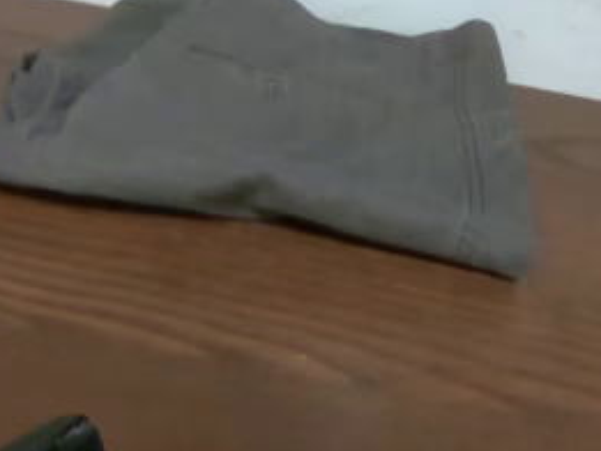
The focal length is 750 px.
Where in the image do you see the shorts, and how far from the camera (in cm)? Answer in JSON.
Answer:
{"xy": [282, 118], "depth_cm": 46.2}

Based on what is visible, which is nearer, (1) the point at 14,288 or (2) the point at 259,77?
(1) the point at 14,288

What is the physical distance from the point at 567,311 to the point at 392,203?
0.344ft

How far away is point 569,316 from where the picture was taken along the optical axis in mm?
360

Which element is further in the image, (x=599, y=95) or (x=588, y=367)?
(x=599, y=95)

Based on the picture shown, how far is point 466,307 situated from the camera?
0.362 m

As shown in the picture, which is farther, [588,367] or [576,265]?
[576,265]

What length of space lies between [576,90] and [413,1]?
5.80 inches

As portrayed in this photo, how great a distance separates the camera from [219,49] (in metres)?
0.495

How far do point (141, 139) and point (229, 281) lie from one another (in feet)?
0.336

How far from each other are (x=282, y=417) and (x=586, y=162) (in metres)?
0.292

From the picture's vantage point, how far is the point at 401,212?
38.1cm

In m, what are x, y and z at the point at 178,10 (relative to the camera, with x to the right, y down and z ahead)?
(-0.077, -0.142, 0.511)

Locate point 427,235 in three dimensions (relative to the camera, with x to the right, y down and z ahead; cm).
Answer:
(6.5, 0.5, 37.8)

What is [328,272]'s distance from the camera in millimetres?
378

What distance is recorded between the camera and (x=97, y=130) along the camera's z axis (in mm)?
423

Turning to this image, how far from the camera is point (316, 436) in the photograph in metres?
0.299

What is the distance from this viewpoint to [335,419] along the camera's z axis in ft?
1.003
